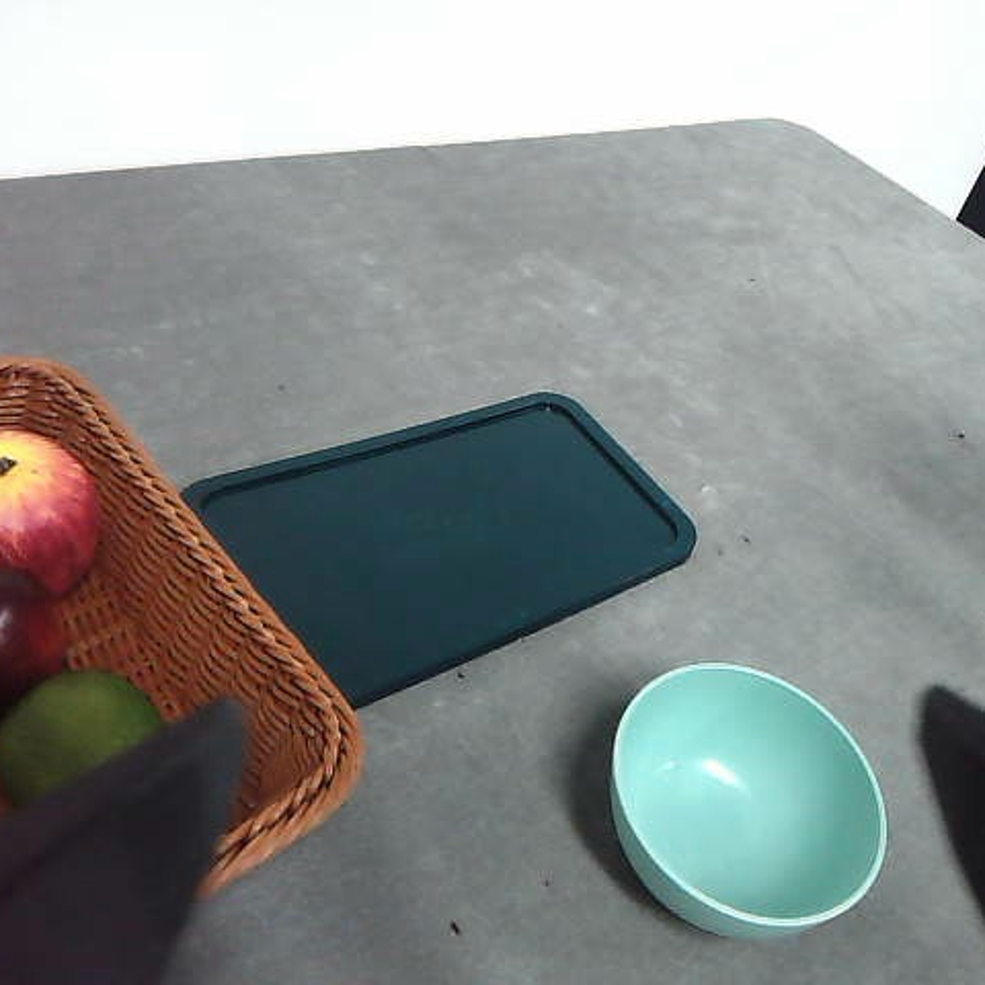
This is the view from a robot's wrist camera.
Could you estimate how far the wicker basket at [167, 614] is from the fingertips of the gripper? (in centimeters) A rough figure will do. Just the number.
=> 37
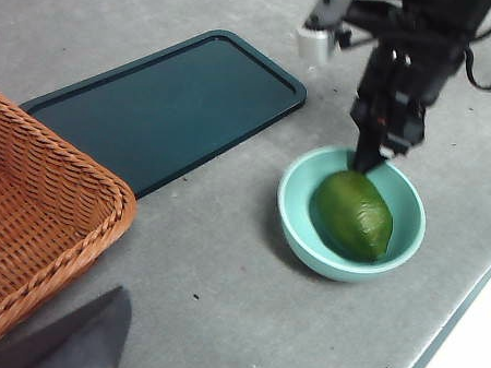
Could you estimate how far the dark tray at [163, 113] is from the fingertips of the gripper? (in centimeters) A rough figure will do. Just the number.
=> 44
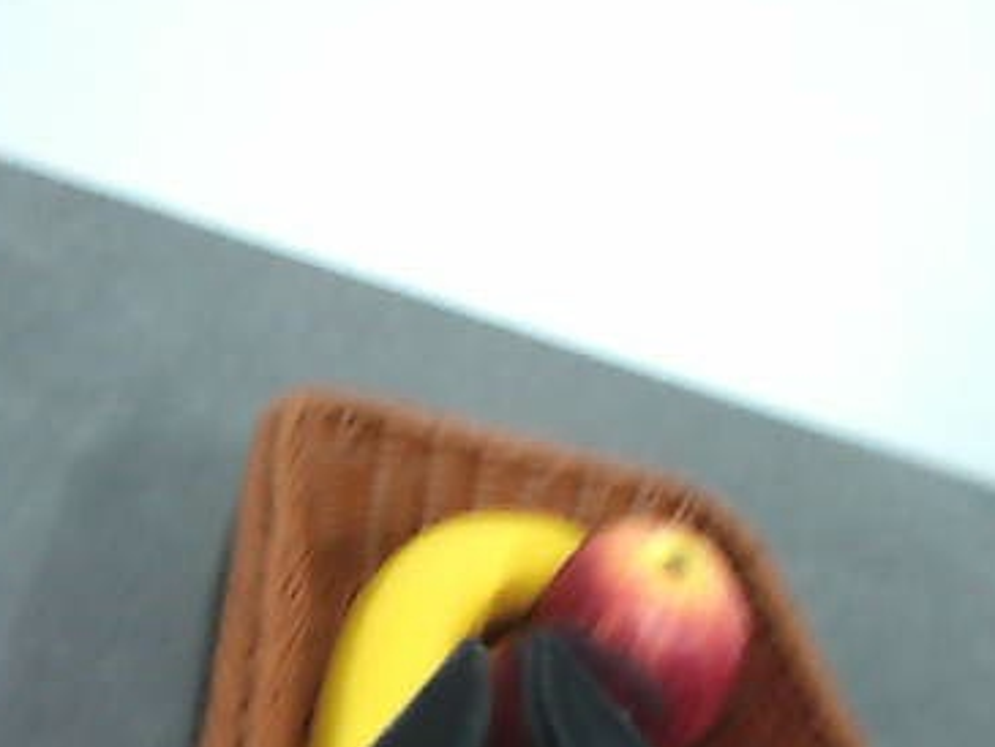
Could you estimate how far the wicker basket at [353, 473] is from the fingertips of the gripper? (in centimeters) A rough figure will do. Just the number.
=> 37
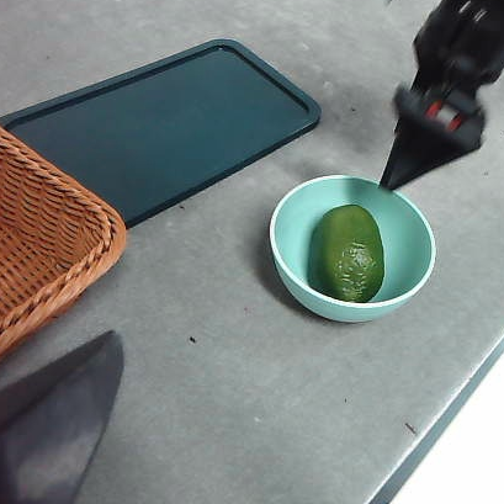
Could you estimate how far the dark tray at [154, 133] is from the fingertips of the gripper? (in centimeters) A rough figure will do. Just the number.
=> 43
